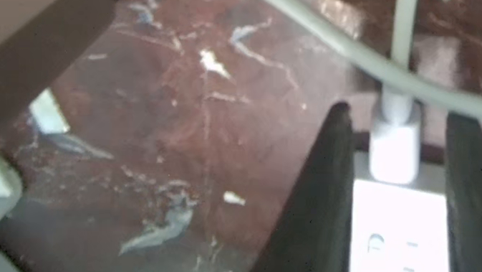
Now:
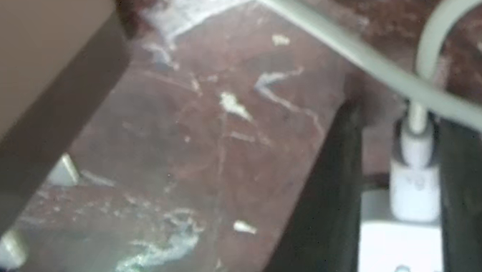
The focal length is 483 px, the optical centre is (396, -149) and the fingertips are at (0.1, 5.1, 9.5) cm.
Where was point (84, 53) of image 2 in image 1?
out of view
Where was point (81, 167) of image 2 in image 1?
[81, 139]
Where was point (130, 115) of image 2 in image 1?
[122, 80]
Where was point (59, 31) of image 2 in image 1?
out of view
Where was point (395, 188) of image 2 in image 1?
[374, 148]
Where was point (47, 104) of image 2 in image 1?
[27, 38]
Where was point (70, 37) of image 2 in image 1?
out of view
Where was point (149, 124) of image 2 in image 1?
[139, 89]
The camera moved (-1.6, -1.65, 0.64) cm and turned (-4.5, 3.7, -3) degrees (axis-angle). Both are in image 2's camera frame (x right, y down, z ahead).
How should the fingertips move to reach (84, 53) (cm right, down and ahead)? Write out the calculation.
In image 1: out of view, so can't triangulate
Depth by eye ≈ 8.3 cm
Right of the camera ≈ -5.3 cm
Down from the camera ≈ 3.2 cm
Offset = (right, down, depth) - fingertips = (-5.3, 3.2, 8.3) - (0.1, 5.1, 9.5) = (-5.4, -1.9, -1.2) cm
Would closing now pinch that exact spot? no
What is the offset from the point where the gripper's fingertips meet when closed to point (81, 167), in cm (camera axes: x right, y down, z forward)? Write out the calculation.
In image 1: (81, 139)
Lens distortion: small
Corrected for the turn = (81, 139) rotated by (4.5, -3.7, 3) degrees = (35, 84)
Disparity in y = 84 - 167 = -83 px
Pixels from centre = 84 - (-149) = 233 px
Depth = (focal length · move down - pixels from centre · move ahead) / disparity = (483 · (-1.65) - 233 · 0.64) / (-83) = (-796.95 - 149.12) / (-83) = -946.07 / (-83) = 11.4 cm
Right of the camera ≈ -7.4 cm
Down from the camera ≈ 7.0 cm
Offset = (right, down, depth) - fingertips = (-7.4, 7.0, 11.4) - (0.1, 5.1, 9.5) = (-7.5, 1.9, 1.9) cm
Would closing now pinch that exact spot? no
